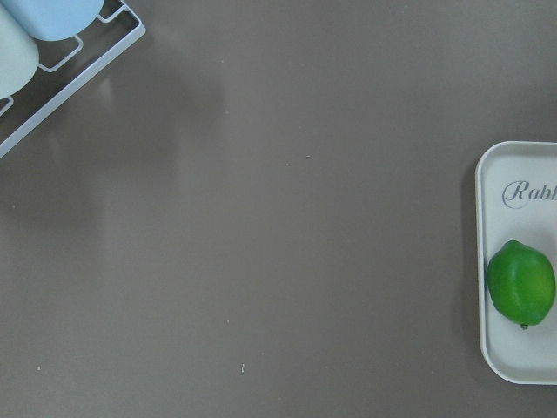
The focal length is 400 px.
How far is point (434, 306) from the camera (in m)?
0.38
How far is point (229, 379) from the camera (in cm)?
36.8
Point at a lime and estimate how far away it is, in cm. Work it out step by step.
Location: (520, 278)
Endpoints: (503, 315), (539, 251)
Size in pixels = √((539 − 503)² + (315 − 251)²) = 73 px
Actual size ≈ 6.1 cm
Depth = focal length × actual size / size in pixels = 400 × 6.1 / 73 = 33.4 cm
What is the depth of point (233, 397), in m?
0.37
